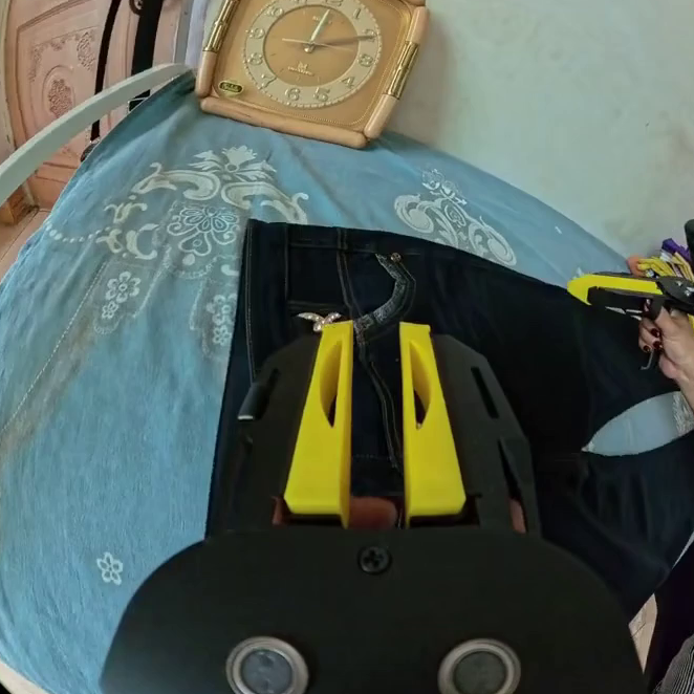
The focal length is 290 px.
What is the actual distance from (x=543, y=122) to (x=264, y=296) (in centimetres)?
108.6

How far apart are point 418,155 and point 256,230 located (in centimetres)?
65.0

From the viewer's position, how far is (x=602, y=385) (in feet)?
1.649

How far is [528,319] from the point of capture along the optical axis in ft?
1.643

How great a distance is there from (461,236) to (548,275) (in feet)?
0.947

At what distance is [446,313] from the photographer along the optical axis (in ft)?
1.413

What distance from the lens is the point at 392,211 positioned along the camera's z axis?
57.1cm

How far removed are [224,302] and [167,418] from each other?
162 mm

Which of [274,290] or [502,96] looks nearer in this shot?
[274,290]

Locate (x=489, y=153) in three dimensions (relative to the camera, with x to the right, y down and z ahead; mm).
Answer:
(490, -684, 828)

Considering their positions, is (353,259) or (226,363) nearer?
(226,363)

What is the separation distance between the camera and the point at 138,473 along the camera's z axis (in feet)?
0.796

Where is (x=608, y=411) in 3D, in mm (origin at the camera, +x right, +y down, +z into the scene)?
(566, 147, 475)

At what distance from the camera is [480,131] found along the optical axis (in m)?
0.766

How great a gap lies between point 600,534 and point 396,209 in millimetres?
709

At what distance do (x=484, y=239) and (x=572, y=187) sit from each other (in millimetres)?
726

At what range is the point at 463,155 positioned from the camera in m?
0.853

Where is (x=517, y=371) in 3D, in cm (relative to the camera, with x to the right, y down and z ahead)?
(27.5, 4.1, 42.8)

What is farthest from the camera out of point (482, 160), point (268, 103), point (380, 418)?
point (482, 160)

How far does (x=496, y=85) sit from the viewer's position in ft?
2.027

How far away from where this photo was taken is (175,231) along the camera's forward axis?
1.291 ft

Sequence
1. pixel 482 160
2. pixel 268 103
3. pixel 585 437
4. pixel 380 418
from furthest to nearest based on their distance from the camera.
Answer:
1. pixel 482 160
2. pixel 268 103
3. pixel 585 437
4. pixel 380 418

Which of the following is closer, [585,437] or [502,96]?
[585,437]
